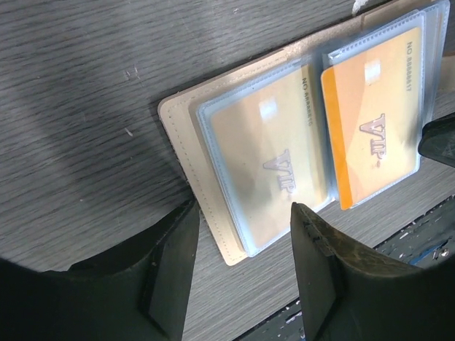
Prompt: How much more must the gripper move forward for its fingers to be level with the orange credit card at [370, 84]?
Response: About 44 mm

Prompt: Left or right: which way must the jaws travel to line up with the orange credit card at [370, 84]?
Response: Right

